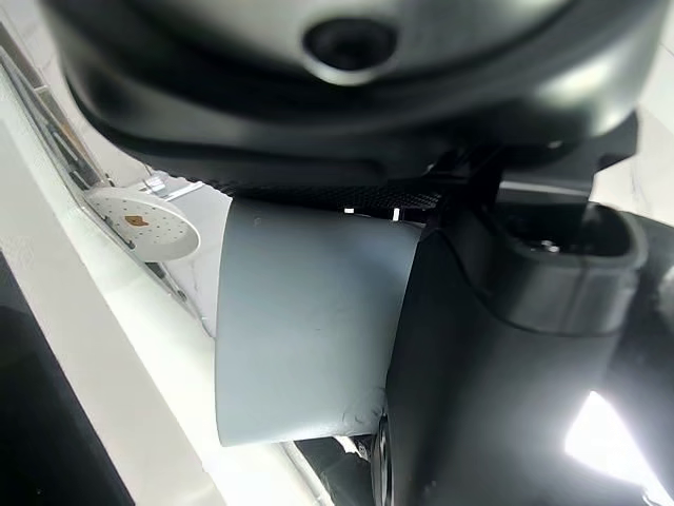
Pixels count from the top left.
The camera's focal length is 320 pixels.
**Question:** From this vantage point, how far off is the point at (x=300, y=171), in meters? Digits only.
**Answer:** 0.06

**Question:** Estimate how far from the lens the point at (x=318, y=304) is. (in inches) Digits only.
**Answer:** 4

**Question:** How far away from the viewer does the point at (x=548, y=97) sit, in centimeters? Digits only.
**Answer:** 5

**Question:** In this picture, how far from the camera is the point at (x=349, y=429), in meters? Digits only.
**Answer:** 0.10

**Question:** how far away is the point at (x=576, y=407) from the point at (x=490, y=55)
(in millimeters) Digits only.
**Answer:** 65

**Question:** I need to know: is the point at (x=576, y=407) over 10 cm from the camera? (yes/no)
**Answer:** No.

